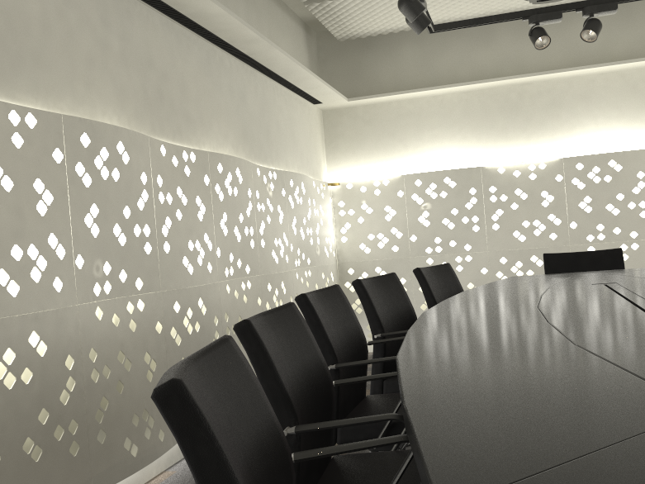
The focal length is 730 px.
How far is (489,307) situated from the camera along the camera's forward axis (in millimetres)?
2290

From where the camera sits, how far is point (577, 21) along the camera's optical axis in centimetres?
555

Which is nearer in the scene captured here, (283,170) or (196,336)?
(196,336)

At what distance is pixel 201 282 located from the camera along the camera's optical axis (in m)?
3.40

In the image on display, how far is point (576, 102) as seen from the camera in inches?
219

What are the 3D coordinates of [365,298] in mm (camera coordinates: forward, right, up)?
(2764, 162, -214)

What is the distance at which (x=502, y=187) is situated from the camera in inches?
220

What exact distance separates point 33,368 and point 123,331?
1.87 ft

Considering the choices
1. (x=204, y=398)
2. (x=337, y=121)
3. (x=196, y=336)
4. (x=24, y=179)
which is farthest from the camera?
(x=337, y=121)

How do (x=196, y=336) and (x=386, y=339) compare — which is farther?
(x=196, y=336)

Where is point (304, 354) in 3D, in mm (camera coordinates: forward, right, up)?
(1718, -43, -265)

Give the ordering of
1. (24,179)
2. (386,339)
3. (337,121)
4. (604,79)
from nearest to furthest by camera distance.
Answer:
(24,179) → (386,339) → (604,79) → (337,121)

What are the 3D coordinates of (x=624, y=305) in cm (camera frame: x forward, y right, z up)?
(207, 85, -18)

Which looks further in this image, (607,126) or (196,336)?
(607,126)

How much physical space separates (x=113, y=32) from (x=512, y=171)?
347 cm

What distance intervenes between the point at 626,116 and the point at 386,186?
1.85m

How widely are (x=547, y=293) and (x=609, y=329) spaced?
1056mm

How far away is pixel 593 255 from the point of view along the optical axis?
4024 mm

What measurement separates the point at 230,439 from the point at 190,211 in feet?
8.35

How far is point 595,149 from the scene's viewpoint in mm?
5527

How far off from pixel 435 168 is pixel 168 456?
11.4ft

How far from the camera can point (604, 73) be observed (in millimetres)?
5505

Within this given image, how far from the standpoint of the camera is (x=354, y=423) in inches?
53.1
